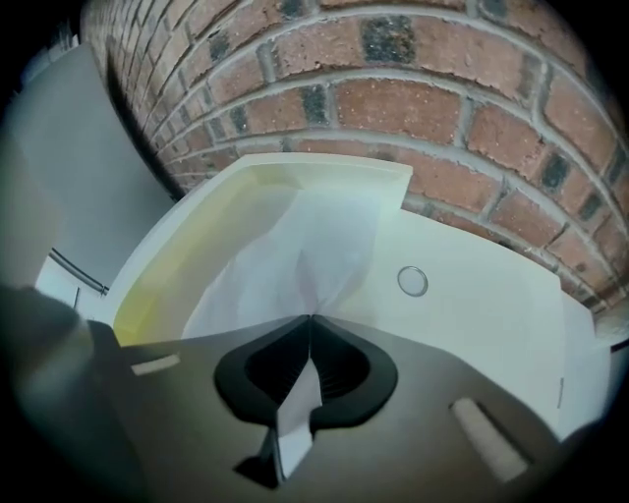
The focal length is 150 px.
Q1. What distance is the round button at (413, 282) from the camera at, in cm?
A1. Maybe 11.4 centimeters.

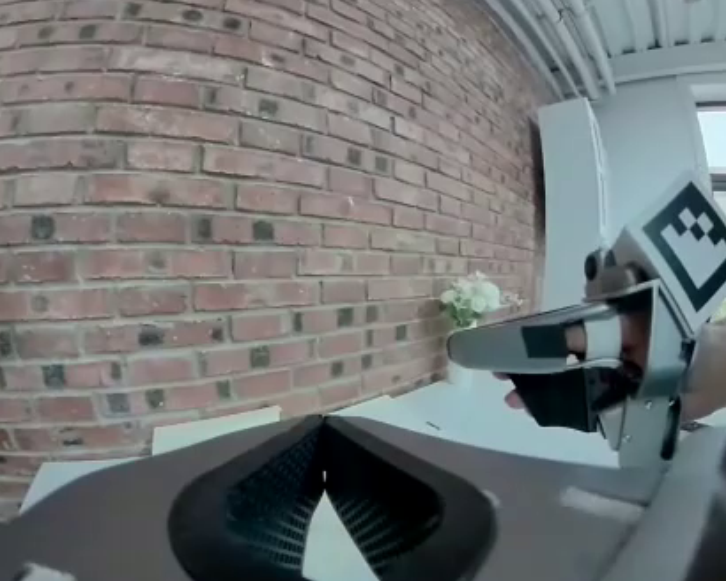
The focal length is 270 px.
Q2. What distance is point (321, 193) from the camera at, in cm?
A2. Maybe 51.7 centimeters.

